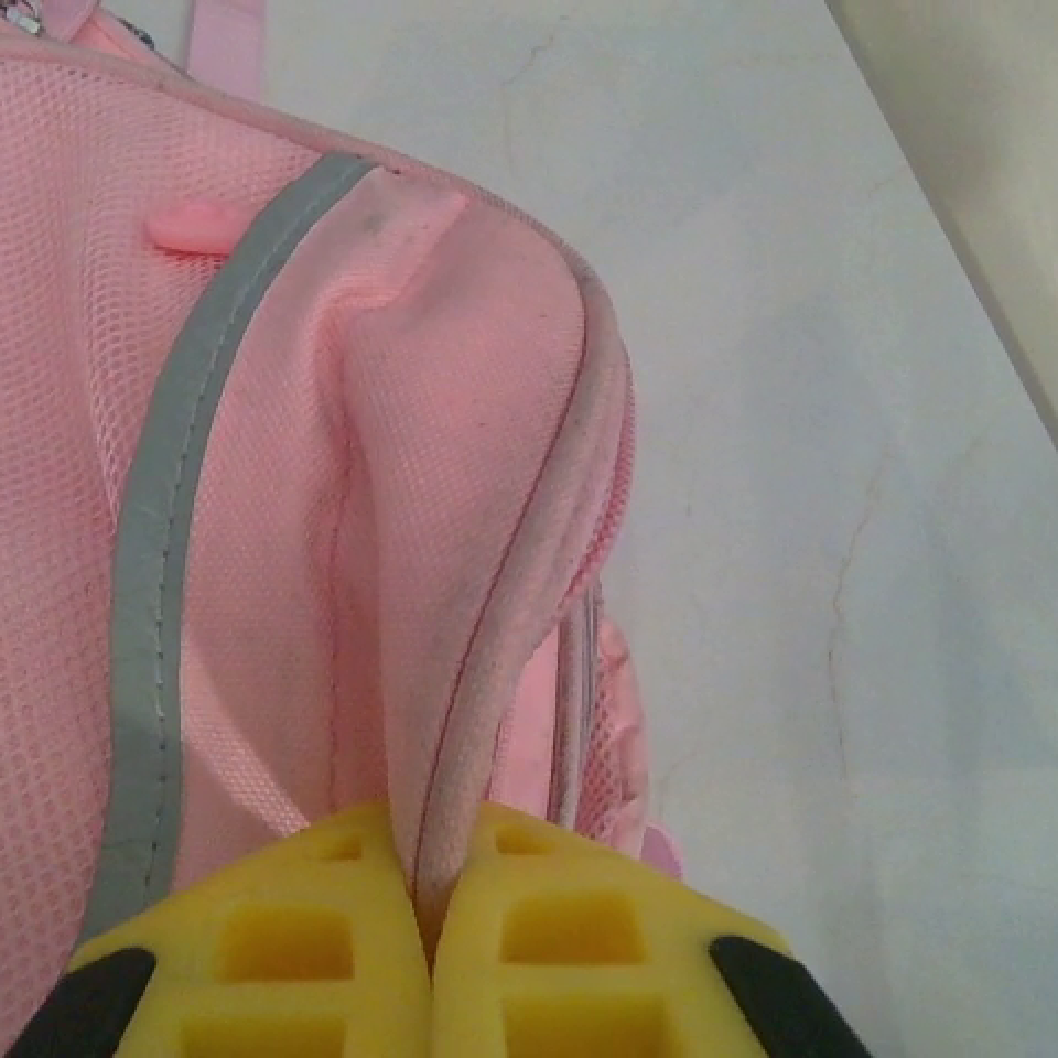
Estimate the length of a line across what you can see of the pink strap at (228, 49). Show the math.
True size ≈ 2.9 cm
Edges: (188, 49), (263, 49)
Size in the image = 263 − 188 = 75 px
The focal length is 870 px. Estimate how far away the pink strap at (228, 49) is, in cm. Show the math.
Distance from the camera = focal length × true size ÷ size in the image = 870 × 2.9 ÷ 75 = 33.6 cm
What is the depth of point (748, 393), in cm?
41.4
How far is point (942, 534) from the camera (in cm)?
45.9
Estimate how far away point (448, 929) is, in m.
0.07
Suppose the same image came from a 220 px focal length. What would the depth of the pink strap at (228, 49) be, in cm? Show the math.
Distance from the camera = focal length × true size ÷ size in the image = 220 × 2.9 ÷ 75 = 8.5 cm
